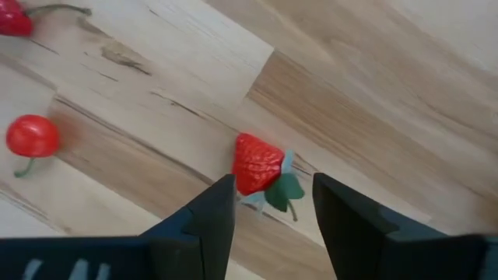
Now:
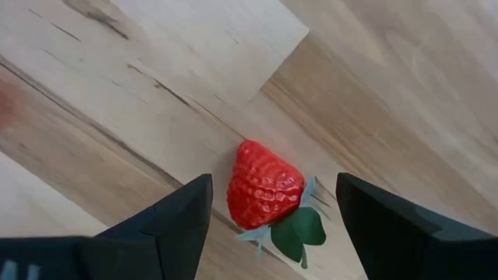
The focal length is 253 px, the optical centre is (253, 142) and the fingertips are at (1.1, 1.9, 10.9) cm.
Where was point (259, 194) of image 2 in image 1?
[251, 167]
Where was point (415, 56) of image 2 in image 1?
[356, 54]
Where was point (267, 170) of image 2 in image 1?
[256, 151]
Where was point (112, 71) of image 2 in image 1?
[141, 98]
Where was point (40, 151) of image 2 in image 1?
[99, 163]
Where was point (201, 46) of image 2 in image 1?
[200, 72]
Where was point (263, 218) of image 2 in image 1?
[256, 184]
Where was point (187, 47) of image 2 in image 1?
[191, 74]
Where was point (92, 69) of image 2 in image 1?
[127, 99]
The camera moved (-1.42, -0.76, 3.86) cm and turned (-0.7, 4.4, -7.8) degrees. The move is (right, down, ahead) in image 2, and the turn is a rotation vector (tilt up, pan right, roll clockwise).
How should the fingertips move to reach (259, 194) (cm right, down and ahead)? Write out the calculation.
In image 1: (251, 167)
Lens distortion: small
Without the rotation = (251, 167) rotated by (0.7, -4.4, 7.8) degrees = (228, 162)
Parallax in y = 162 - 194 = -32 px
Pixels from centre = 162 - 142 = 20 px
Depth = (focal length * move down - pixels from centre * move ahead) / parallax = (253 * (-0.76) - 20 * 3.86) / (-32) = (-192.28 - 77.2) / (-32) = -269.48 / (-32) = 8.4 cm
Right of the camera = (x - centre x) * depth / focal length = (259 - 253) * 8.4 / 253 = 0.2 cm
Down from the camera = (y - centre y) * depth / focal length = (194 - 142) * 8.4 / 253 = 1.7 cm
Offset = (right, down, depth) - fingertips = (0.2, 1.7, 8.4) - (1.1, 1.9, 10.9) = (-0.9, -0.2, -2.5) cm
Between the fingers? yes
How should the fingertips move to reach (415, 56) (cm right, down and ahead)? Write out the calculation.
In image 1: (356, 54)
Lens distortion: small
Without the rotation = (356, 54) rotated by (0.7, -4.4, 7.8) degrees = (345, 66)
Parallax in x = 345 - 415 = -70 px
Pixels from centre = 345 - 253 = 92 px
Depth = (focal length * move right - pixels from centre * move ahead) / parallax = (253 * (-1.42) - 92 * 3.86) / (-70) = (-359.26 - 355.12) / (-70) = -714.38 / (-70) = 10.2 cm
Right of the camera = (x - centre x) * depth / focal length = (415 - 253) * 10.2 / 253 = 6.5 cm
Down from the camera = (y - centre y) * depth / focal length = (56 - 142) * 10.2 / 253 = -3.5 cm
Offset = (right, down, depth) - fingertips = (6.5, -3.5, 10.2) - (1.1, 1.9, 10.9) = (5.4, -5.4, -0.7) cm
Between the fingers? no
